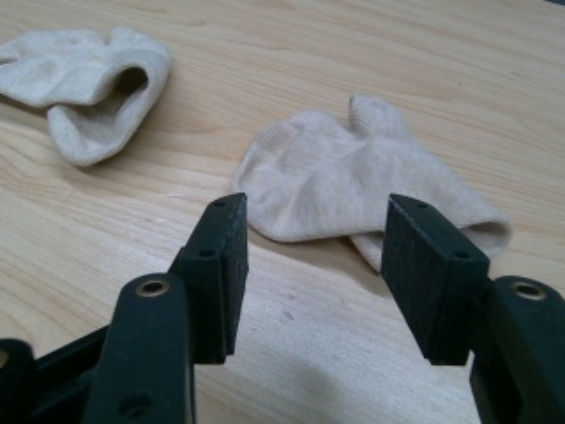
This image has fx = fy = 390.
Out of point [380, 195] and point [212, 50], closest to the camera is point [380, 195].
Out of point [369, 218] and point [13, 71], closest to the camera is point [369, 218].
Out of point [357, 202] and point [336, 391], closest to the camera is point [336, 391].
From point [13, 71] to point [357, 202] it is 18 centimetres.
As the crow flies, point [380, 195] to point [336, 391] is 8 centimetres.
